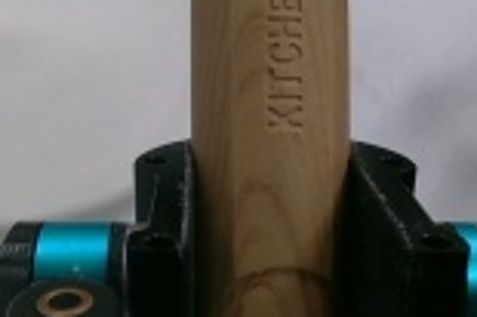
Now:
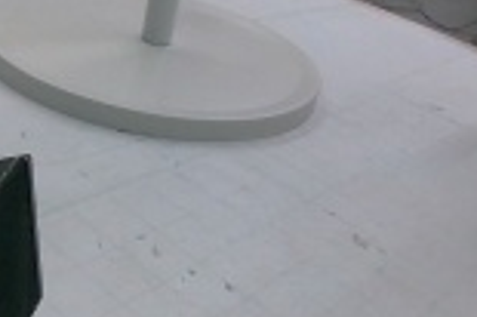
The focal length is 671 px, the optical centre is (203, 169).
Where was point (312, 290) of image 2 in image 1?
out of view
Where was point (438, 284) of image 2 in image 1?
out of view
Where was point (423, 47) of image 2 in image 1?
out of view
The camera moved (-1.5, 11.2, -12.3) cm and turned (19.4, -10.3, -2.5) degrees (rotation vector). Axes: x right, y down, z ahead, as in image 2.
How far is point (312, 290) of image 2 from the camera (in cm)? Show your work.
In image 1: out of view, so can't triangulate
Depth by eye ≈ 25.3 cm
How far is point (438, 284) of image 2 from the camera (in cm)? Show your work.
In image 1: out of view, so can't triangulate
Depth by eye ≈ 27.3 cm
